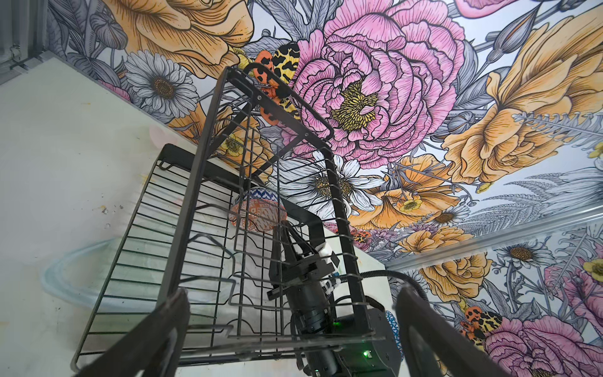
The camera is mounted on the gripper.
Which sits closer to the camera, point (x=201, y=13) or point (x=391, y=153), in this frame?
Pretty sure it's point (x=201, y=13).
nearer the camera? point (x=190, y=297) or point (x=272, y=83)
Point (x=190, y=297) is nearer the lens.
How far away from the viewer does point (x=74, y=15) sit, in centimetres?
About 33.1cm.
How far back from the lens is point (x=408, y=35), in centimetres?
About 33.8cm from the camera.
So how far away from us is point (x=72, y=128) in this picture, in centimetres?
It's roughly 32.4cm from the lens.
